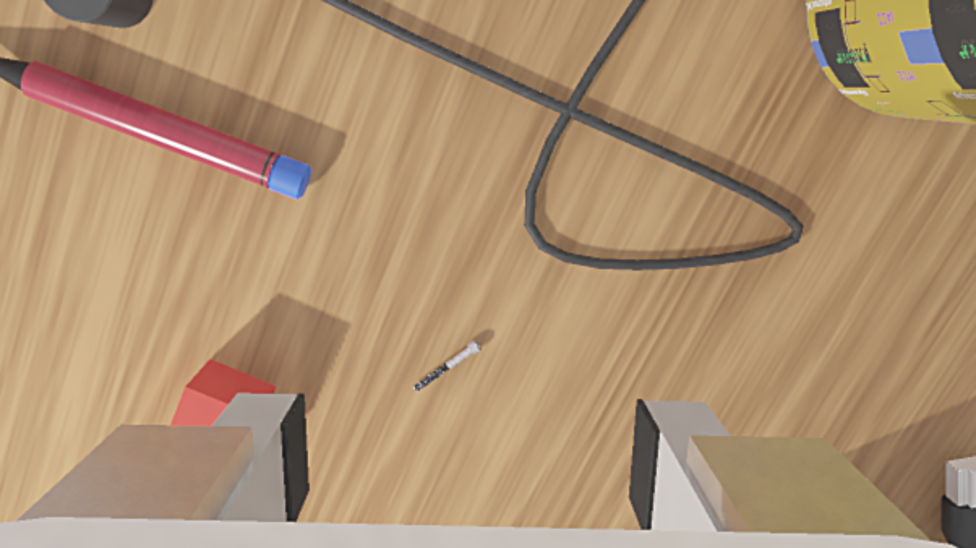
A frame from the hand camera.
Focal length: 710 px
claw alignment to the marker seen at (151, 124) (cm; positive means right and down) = -10, -6
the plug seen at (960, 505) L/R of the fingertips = right
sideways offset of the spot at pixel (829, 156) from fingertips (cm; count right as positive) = 12
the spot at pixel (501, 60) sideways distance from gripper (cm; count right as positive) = 1
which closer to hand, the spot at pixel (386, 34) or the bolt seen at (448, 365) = bolt seen at (448, 365)
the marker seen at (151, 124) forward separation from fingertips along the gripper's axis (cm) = 8
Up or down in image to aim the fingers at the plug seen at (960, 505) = down
